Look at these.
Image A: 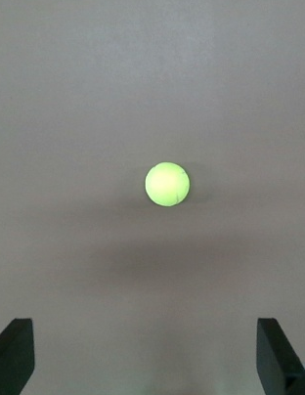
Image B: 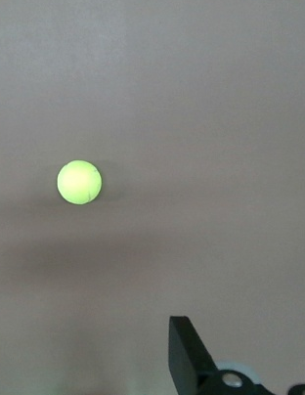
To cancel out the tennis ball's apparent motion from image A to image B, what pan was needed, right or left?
Left.
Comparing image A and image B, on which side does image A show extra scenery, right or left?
Left.
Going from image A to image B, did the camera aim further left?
No.
